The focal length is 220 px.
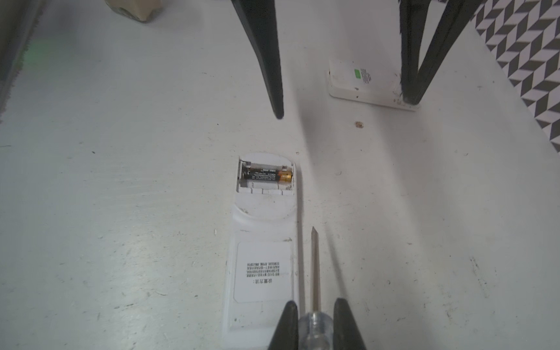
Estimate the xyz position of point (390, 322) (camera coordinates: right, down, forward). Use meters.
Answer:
(0.094, 0.118, 0.165)

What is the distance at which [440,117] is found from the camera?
303 millimetres

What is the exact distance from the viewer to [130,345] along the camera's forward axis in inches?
5.77

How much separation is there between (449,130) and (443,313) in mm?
238

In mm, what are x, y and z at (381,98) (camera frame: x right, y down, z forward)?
(137, -95, 280)

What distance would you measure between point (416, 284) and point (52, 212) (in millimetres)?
300

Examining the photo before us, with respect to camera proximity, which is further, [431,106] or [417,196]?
[431,106]

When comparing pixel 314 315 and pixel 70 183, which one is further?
pixel 70 183

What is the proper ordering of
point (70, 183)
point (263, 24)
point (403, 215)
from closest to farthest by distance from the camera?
point (263, 24)
point (70, 183)
point (403, 215)

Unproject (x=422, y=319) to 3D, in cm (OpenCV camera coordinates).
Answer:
(12.6, 12.1, 16.9)

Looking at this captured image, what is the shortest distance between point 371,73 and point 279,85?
0.227 metres

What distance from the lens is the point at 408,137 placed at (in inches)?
10.73

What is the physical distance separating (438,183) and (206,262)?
26.8cm

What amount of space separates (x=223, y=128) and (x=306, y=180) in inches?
3.88

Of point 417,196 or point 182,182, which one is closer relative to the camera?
point 182,182

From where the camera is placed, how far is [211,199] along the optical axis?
0.650ft

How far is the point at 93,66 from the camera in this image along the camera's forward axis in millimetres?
247

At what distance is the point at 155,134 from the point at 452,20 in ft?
0.770

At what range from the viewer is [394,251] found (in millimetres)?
195

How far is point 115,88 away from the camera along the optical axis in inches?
9.39

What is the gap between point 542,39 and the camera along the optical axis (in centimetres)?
35.6

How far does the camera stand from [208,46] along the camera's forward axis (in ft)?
0.947

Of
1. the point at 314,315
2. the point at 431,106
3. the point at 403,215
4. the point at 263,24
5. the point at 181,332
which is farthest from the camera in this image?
the point at 431,106
